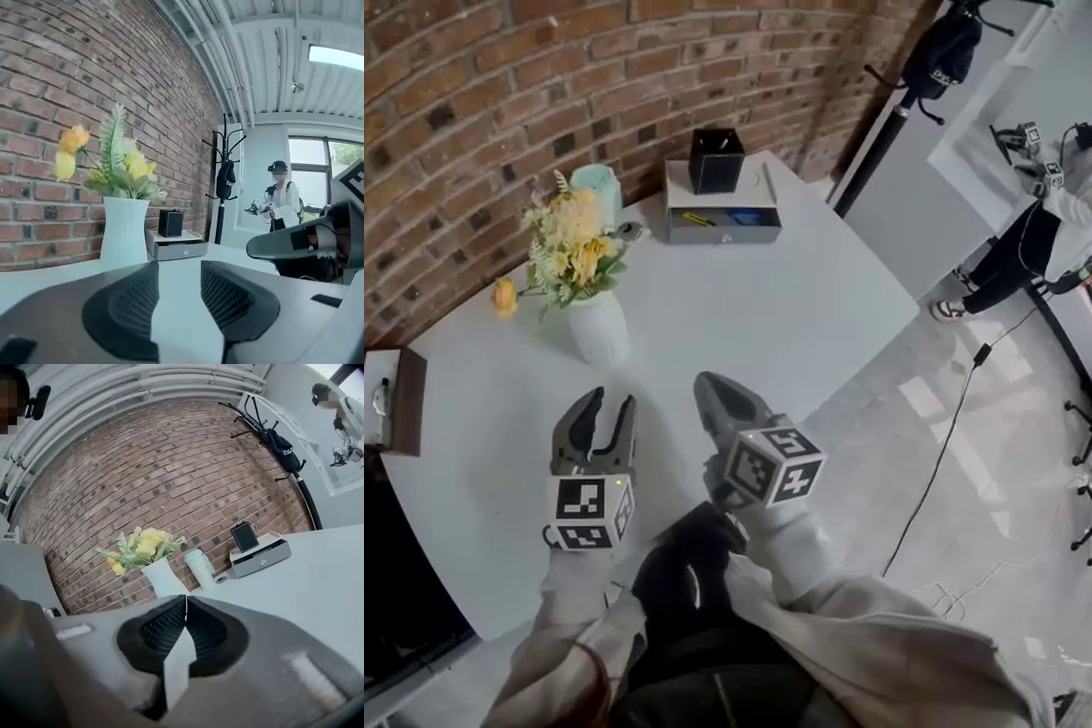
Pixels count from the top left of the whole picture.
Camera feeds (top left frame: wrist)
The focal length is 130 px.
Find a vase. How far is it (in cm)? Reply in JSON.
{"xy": [125, 231], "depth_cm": 20.5}
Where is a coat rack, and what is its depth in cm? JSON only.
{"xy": [221, 215], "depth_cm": 106.6}
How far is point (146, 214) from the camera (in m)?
0.68
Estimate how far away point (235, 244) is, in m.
1.29
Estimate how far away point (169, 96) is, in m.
0.73
